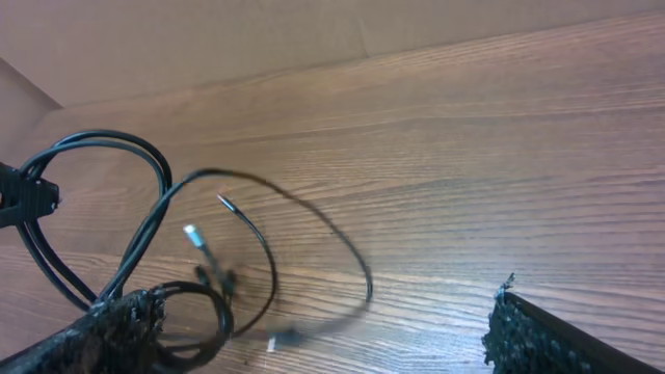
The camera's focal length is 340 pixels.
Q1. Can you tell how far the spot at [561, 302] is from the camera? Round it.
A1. approximately 0.30m

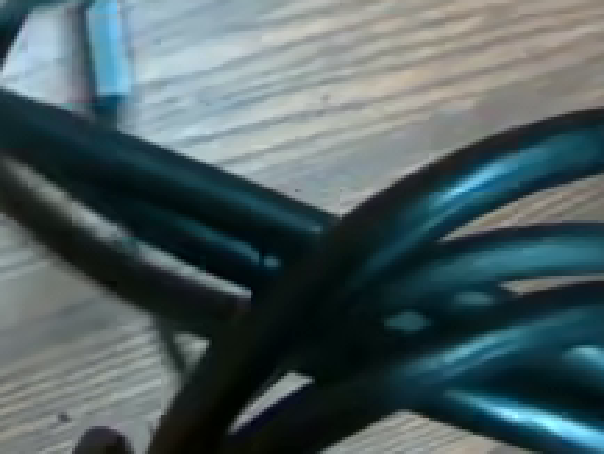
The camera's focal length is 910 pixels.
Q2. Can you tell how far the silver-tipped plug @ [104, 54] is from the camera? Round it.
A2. approximately 0.30m

